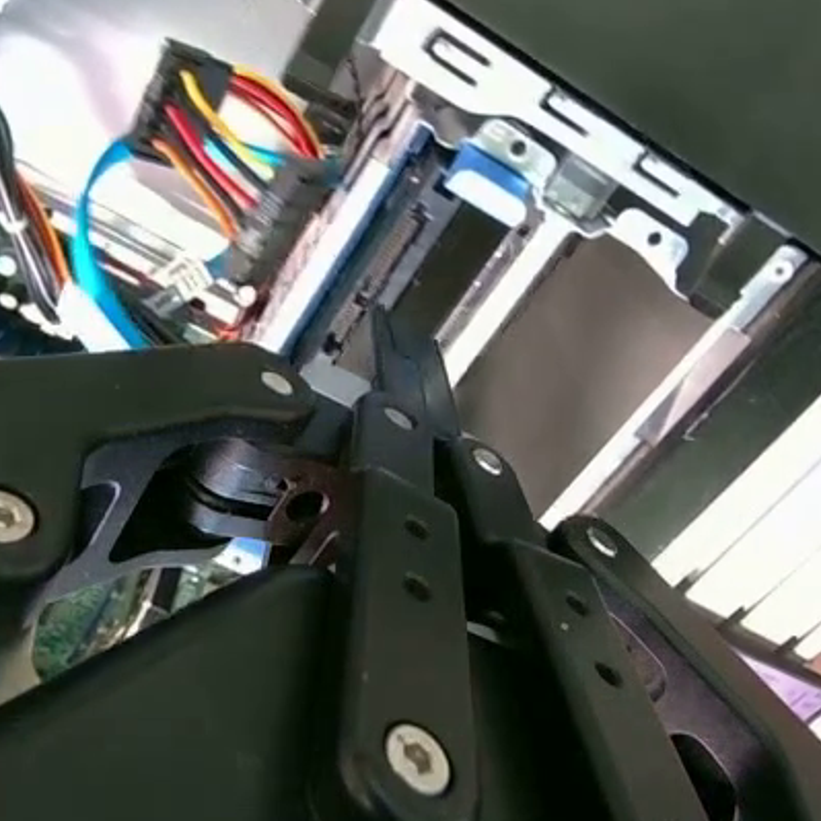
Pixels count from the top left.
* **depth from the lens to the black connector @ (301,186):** 0.135 metres
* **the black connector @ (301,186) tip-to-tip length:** 0.025 metres
